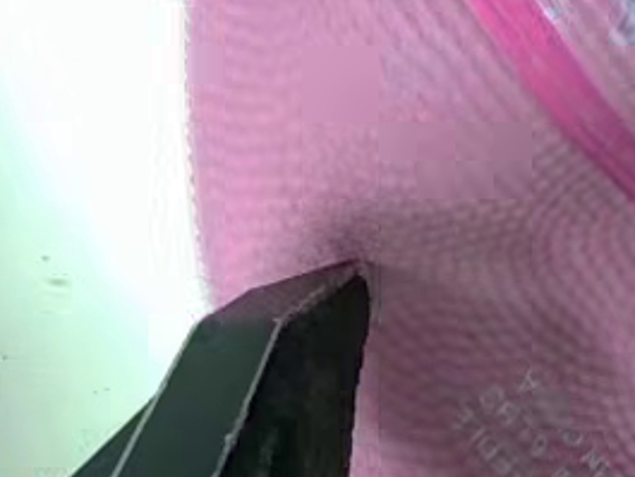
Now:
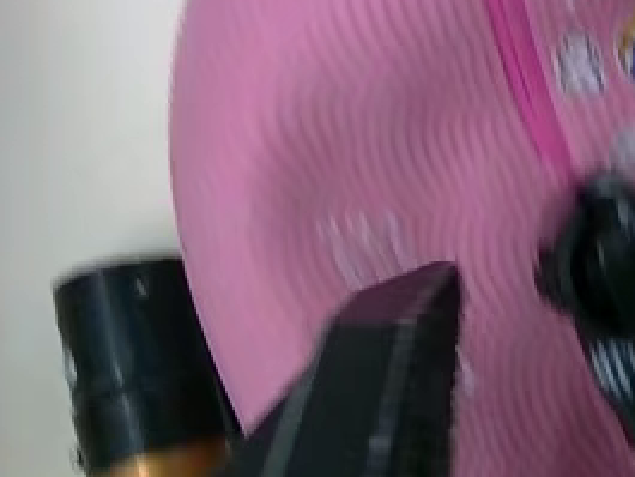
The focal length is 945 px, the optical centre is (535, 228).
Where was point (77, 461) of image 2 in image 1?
out of view
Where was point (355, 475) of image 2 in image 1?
on the gripper
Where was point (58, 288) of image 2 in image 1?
hidden
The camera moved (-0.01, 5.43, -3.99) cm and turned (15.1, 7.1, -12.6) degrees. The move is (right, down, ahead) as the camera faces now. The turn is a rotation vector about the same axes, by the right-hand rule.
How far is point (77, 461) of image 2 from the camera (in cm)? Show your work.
Match in image 1: out of view, so can't triangulate
Depth by eye: about 19.3 cm
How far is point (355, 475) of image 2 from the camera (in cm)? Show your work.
Match in image 1: it moves with the camera, so can't triangulate
Depth by eye: about 6.5 cm
